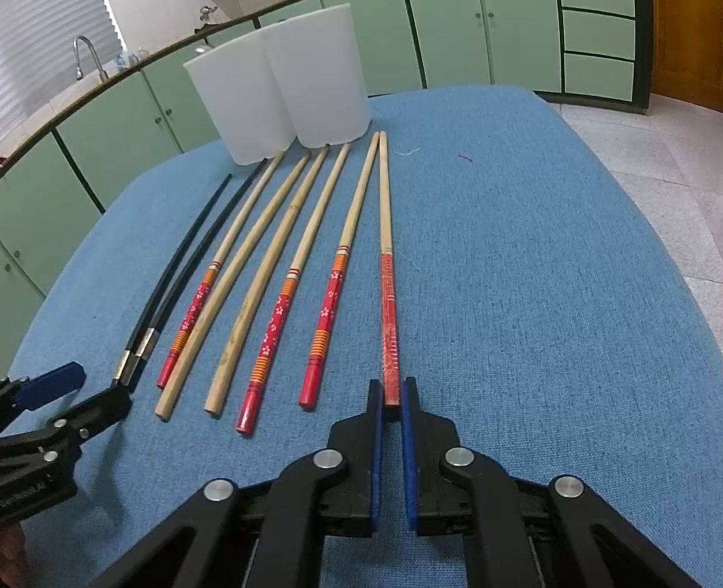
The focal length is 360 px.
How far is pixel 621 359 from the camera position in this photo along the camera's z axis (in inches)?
4.24

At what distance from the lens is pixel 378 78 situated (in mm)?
1729

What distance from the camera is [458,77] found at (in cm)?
154.7

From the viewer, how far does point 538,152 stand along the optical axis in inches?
8.48

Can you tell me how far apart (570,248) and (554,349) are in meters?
0.060

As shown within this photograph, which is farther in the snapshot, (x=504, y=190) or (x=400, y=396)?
(x=504, y=190)

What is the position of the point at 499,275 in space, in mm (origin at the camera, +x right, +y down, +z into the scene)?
(63, -9, 152)

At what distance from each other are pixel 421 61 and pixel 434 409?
6.322ft

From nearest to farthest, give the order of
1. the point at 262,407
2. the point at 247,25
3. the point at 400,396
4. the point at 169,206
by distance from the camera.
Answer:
the point at 400,396
the point at 262,407
the point at 169,206
the point at 247,25

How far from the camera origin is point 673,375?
0.310 feet

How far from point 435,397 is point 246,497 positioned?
7.8cm

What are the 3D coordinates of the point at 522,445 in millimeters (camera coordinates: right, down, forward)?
(53, 50, 101)

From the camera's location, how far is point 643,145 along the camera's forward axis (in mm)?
1022

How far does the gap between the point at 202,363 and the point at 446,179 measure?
180 millimetres

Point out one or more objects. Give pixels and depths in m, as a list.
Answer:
- black chopsticks (165,307): 0.203 m

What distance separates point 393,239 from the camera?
0.187m

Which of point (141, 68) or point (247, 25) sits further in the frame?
point (247, 25)

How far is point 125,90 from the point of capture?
1.087 m
